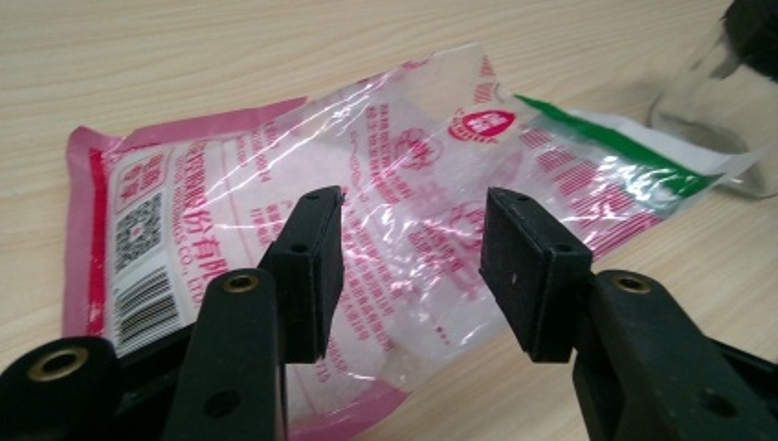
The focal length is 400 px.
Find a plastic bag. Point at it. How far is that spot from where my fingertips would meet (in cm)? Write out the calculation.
Where the fingertips would meet: pixel (422, 247), depth: about 11.4 cm
Plastic bag: pixel (413, 138), depth: about 15.8 cm
Forward = object depth - fingertip depth = 15.8 - 11.4 = 4.4 cm
Right of the fingertips: about 0.0 cm
Down from the fingertips: about -4.0 cm
Total distance = sqrt(forward^2 + right^2 + down^2) = sqrt(4.4^2 + 0.0^2 + (-4.0)^2) = 5.9 cm
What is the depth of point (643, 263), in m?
0.194
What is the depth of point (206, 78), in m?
0.232
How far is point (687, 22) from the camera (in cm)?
38.0
